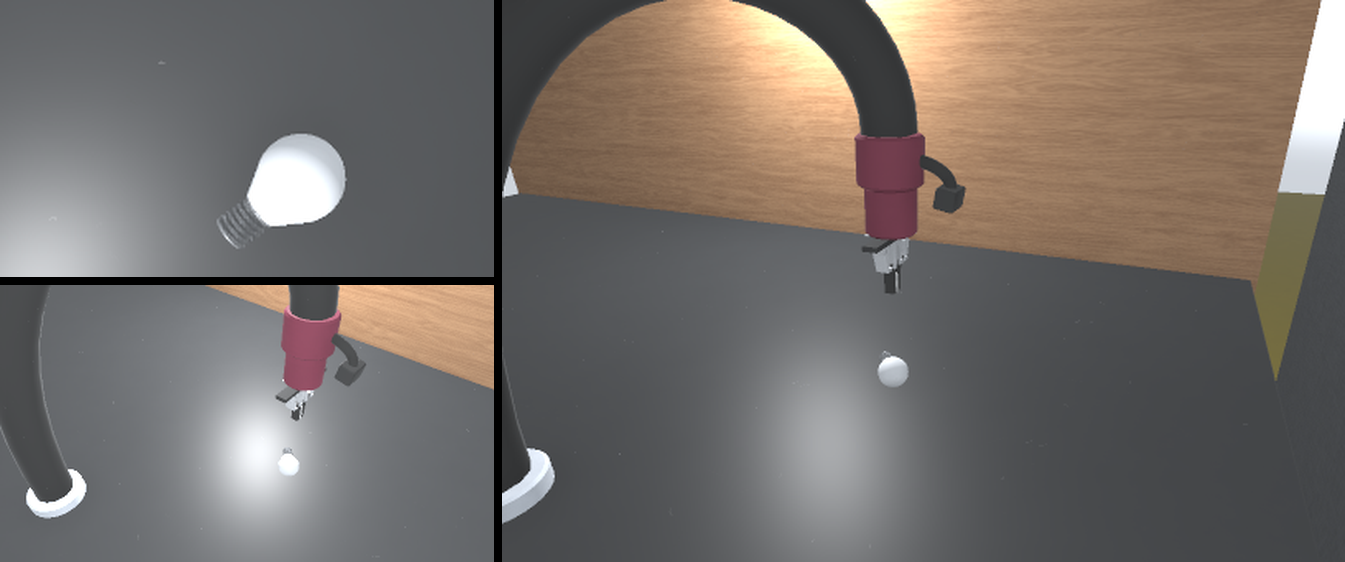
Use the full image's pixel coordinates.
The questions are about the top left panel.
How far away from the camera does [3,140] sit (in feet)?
0.735

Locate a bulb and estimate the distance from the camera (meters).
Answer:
(287, 189), 0.193 meters

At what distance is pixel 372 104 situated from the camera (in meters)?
0.222

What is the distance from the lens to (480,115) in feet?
0.734

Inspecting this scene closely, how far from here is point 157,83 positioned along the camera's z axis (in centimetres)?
21.9
